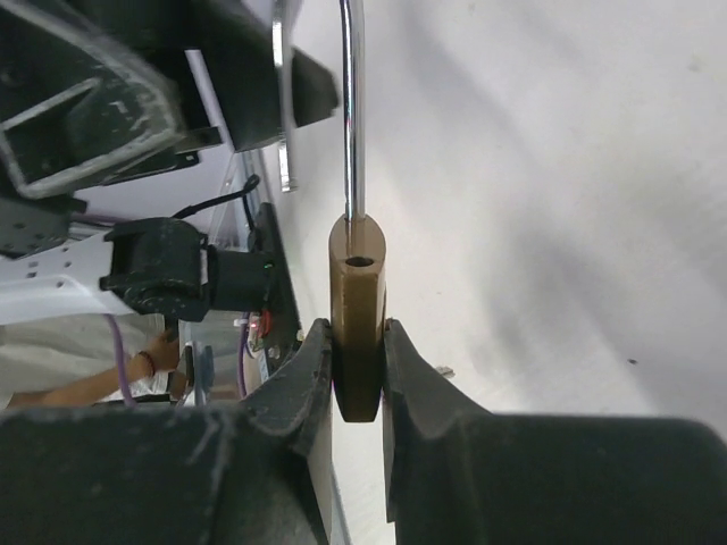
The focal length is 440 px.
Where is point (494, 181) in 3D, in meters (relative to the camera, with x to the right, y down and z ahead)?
(0.063, -0.046, 0.214)

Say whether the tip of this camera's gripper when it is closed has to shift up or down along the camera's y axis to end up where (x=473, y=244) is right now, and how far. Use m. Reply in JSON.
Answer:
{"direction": "up", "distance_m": 0.033}

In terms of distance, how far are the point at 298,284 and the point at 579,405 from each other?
289 mm

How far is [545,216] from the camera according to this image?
18.7 cm

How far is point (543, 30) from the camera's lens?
19.6cm

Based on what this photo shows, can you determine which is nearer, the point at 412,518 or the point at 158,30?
the point at 412,518

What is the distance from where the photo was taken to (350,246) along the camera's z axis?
0.401ft

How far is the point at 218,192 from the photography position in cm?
74.3

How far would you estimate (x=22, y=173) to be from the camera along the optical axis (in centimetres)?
15.0

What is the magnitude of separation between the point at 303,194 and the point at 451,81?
20.5 centimetres

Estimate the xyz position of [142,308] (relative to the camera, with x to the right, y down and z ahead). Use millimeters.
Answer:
(-199, 29, 393)

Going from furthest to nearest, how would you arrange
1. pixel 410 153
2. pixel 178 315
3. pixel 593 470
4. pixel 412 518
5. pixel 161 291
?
pixel 178 315 → pixel 161 291 → pixel 410 153 → pixel 412 518 → pixel 593 470

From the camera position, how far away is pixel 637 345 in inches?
5.92

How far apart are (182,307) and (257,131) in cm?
26.3

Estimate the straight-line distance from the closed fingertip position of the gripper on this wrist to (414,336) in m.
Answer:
0.114

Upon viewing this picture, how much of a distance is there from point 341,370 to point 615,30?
0.165 m

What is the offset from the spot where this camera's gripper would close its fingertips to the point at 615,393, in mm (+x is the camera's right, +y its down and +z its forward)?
(90, 24, 6)

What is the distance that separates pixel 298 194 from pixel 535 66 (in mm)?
275

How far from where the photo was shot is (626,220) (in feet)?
0.516

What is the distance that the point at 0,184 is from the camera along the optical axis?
0.238 m

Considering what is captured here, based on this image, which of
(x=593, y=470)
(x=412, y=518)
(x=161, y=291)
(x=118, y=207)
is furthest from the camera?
(x=118, y=207)

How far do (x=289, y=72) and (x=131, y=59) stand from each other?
56 millimetres

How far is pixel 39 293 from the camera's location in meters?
0.370

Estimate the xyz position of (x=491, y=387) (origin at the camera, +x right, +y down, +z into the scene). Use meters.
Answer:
(0.058, 0.052, 0.204)

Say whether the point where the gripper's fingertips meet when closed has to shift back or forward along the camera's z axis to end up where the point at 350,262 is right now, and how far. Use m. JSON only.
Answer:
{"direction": "back", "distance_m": 0.031}

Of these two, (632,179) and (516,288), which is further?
(516,288)

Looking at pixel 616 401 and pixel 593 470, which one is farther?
pixel 616 401
